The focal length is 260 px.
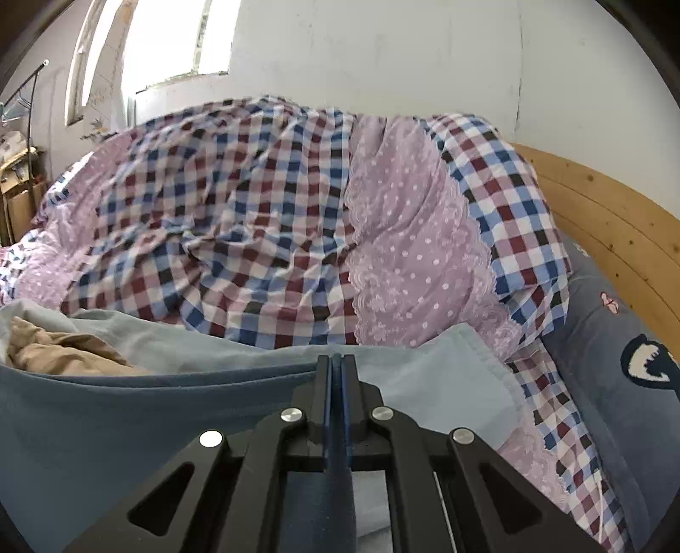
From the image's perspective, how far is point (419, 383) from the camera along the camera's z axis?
27.4 centimetres

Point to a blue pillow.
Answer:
[616, 340]

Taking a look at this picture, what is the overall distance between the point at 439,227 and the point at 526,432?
334 mm

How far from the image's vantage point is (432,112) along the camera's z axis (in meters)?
0.742

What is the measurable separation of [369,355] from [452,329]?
12.3 cm

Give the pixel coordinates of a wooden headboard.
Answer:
(611, 212)

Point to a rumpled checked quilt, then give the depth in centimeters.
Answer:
(238,212), 42.9 centimeters

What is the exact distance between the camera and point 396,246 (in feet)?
1.357

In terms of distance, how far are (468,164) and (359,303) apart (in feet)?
0.938

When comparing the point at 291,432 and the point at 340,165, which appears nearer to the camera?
the point at 291,432

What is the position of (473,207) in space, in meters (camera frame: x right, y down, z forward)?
(0.205, -0.130, 0.335)

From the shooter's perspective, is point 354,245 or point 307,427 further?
point 354,245

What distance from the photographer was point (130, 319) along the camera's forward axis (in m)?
0.285

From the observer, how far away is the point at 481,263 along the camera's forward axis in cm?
32.1

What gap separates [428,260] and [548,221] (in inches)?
8.42

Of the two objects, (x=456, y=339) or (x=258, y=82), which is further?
(x=258, y=82)

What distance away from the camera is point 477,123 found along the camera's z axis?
0.348 meters

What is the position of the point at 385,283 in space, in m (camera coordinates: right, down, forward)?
(0.074, -0.018, 0.390)

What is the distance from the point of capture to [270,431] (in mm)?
68

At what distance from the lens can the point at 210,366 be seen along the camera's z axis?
0.885ft
